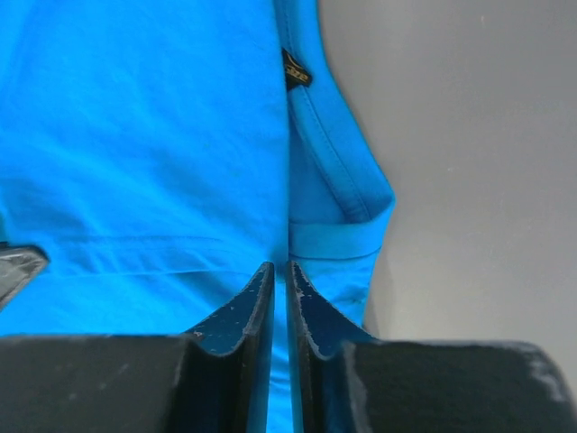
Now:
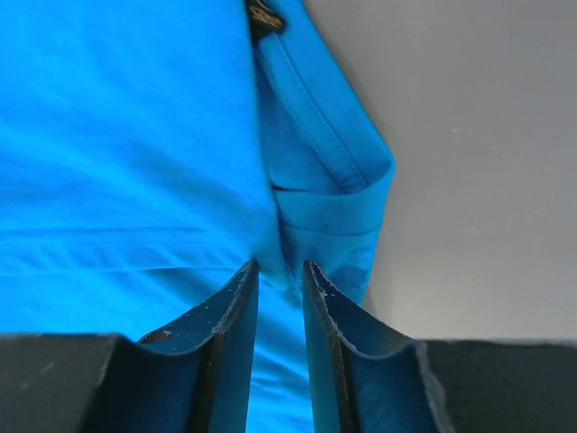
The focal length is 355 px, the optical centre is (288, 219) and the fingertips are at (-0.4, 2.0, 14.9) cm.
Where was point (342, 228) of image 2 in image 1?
[346, 253]
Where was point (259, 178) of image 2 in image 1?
[281, 202]
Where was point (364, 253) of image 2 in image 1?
[364, 273]
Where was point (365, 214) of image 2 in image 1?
[367, 240]
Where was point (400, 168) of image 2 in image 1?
[400, 202]
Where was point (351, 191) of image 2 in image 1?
[355, 220]
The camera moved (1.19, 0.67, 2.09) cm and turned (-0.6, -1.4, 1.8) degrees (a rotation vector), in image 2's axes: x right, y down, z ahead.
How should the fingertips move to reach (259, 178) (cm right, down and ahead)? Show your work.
In image 1: (281, 202)
Lens distortion: small
Without the rotation = (281, 202) rotated by (0.6, 1.4, -1.8) degrees = (289, 198)
Parallax in x = 289 - 259 = 30 px
Pixels from centre = 289 - 288 = 1 px
Depth = (focal length * move right - pixels from centre * move ahead) / parallax = (355 * 1.19 - 1 * 2.09) / 30 = (422.45 - 2.09) / 30 = 420.36 / 30 = 14.0 cm
Right of the camera = (x - centre x) * depth / focal length = (259 - 288) * 14.0 / 355 = -1.1 cm
Down from the camera = (y - centre y) * depth / focal length = (178 - 219) * 14.0 / 355 = -1.6 cm
From the fingertips = (right, down, depth) - fingertips = (-1.1, -1.6, 14.0) - (-0.4, 2.0, 14.9) = (-0.7, -3.6, -0.9) cm
Between the fingers? no
